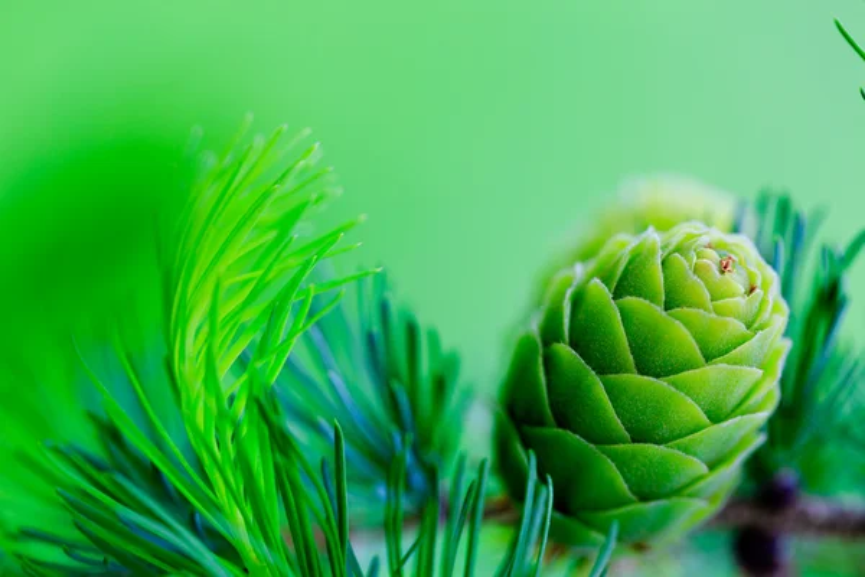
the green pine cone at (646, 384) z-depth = 4 inches
